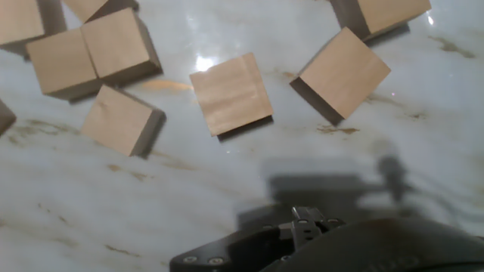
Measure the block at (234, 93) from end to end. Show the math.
Actual size ≈ 5.9 cm
Endpoints: (201, 106), (262, 83)
Apparent size = sqrt((262 - 201)^2 + (106 - 83)^2) = 65 px
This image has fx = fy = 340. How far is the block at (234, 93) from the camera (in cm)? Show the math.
Distance from the camera = focal length * actual size / apparent size = 340 * 5.9 / 65 = 30.9 cm
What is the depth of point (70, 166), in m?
0.36
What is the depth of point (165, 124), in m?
0.36
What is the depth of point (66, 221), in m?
0.36
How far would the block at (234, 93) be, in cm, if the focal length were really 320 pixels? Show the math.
Distance from the camera = focal length * actual size / apparent size = 320 * 5.9 / 65 = 29.0 cm
